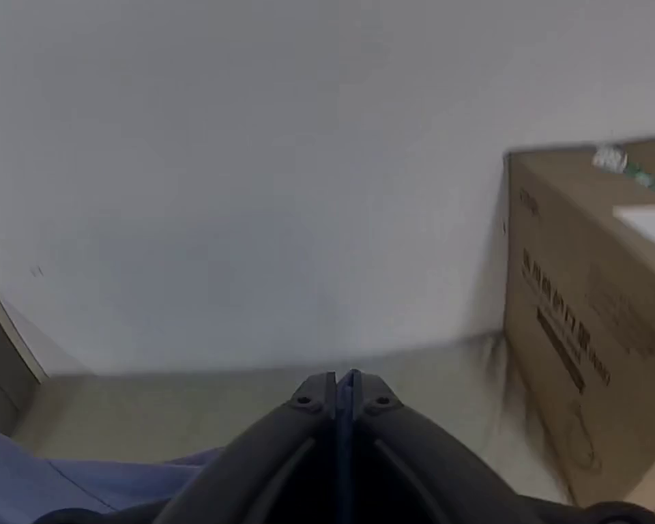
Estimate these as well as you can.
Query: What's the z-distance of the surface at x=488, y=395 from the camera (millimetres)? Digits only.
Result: 804
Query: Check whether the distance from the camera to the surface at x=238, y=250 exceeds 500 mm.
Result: yes
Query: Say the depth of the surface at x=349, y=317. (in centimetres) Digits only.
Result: 95.1
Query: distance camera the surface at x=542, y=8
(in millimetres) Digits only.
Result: 571
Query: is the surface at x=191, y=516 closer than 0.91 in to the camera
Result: no
